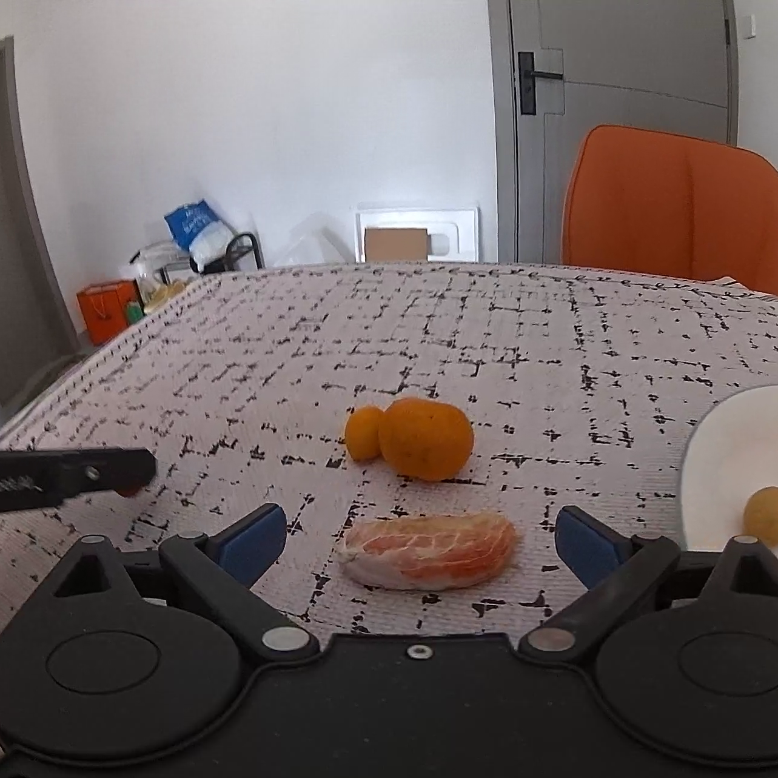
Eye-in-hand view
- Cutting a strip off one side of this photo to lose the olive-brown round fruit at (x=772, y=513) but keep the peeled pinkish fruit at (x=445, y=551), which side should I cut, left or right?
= right
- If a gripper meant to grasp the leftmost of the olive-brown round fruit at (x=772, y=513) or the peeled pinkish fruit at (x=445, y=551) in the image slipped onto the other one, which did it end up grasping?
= the olive-brown round fruit
